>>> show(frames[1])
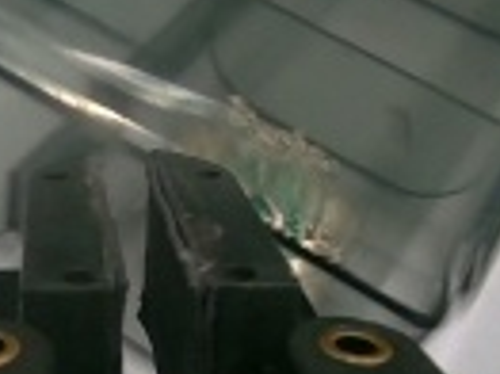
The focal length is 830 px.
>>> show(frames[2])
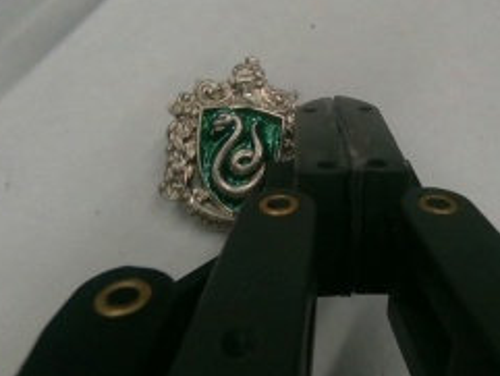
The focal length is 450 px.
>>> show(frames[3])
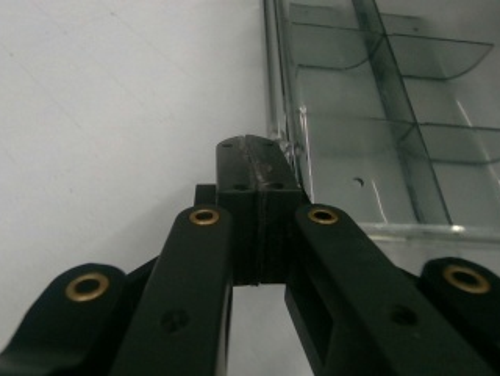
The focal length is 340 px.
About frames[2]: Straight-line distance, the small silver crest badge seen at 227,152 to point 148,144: 24 mm.
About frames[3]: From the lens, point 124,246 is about 126 mm away.
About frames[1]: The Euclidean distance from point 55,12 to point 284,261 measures 116 mm.
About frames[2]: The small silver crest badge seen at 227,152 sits 102 mm from the camera.
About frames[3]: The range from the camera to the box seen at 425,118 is 202 mm.
